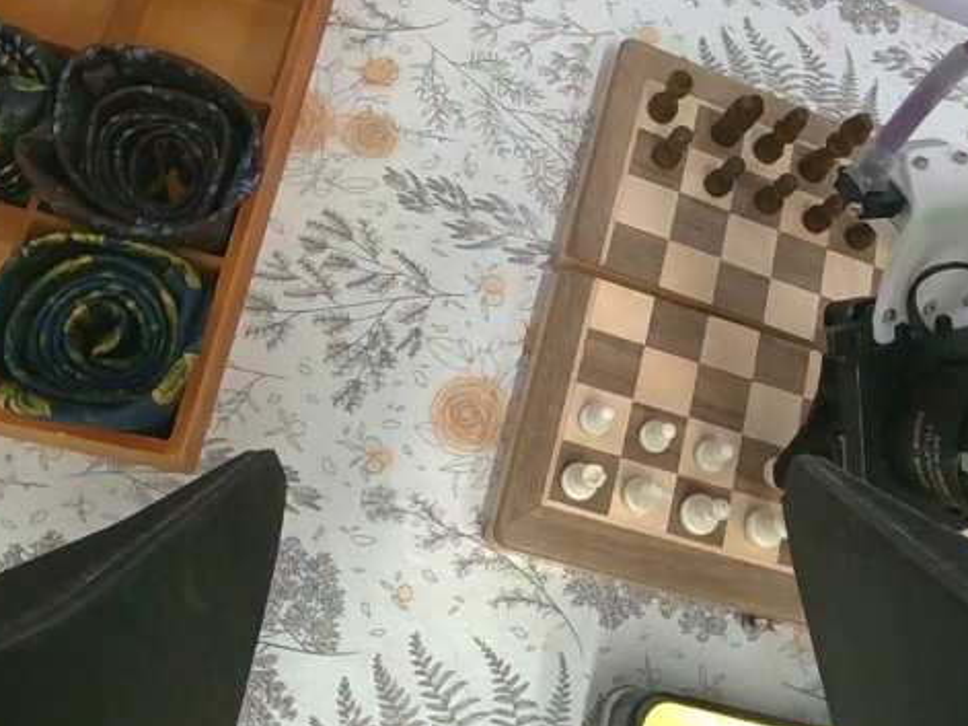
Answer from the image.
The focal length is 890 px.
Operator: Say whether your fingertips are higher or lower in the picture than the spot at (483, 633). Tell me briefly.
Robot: In the picture, the fingertips appear higher than the spot at (483, 633).
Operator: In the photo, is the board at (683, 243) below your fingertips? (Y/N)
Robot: N.
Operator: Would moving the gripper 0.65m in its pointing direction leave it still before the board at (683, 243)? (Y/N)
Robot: N
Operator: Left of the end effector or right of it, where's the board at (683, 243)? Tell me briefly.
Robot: The board at (683, 243)? right.
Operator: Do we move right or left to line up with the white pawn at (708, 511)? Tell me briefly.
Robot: Right, no doubt.
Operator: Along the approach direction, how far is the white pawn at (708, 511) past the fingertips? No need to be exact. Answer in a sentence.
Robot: I'd say 0.14m.
